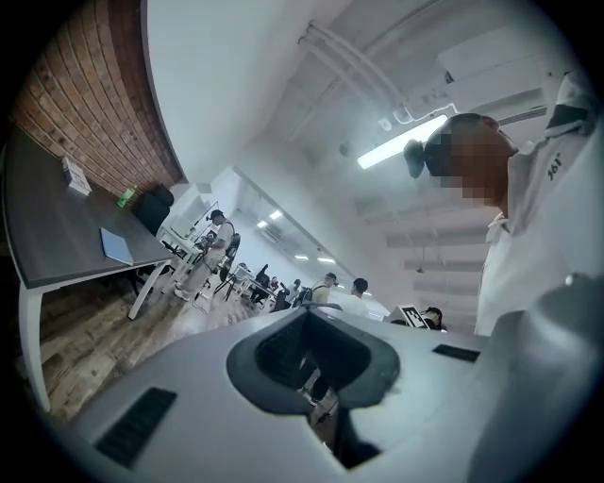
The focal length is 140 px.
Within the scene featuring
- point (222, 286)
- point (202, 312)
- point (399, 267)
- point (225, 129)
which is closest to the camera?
point (225, 129)

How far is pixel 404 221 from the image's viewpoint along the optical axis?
2.779 m

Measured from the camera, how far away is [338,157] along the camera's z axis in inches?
87.08

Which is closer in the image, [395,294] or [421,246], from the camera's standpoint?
[421,246]

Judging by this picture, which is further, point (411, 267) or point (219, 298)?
point (411, 267)

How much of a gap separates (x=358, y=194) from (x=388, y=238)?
5.426 feet

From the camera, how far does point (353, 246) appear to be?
3159mm

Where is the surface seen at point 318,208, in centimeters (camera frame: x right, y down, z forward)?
(26.9, -58.6, 274.4)

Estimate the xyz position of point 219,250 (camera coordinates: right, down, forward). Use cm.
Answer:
(-131.6, 17.8, 202.3)

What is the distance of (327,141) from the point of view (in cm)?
203.2

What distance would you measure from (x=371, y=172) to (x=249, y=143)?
2.121m

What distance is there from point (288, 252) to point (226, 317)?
3.265 m

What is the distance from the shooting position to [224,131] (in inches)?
52.12

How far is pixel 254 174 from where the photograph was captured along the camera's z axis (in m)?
2.140

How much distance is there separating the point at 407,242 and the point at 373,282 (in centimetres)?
136.3

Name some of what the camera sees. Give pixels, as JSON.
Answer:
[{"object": "notebook", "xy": [118, 248]}]

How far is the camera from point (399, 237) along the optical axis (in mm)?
3284

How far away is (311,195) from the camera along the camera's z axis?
2675 mm
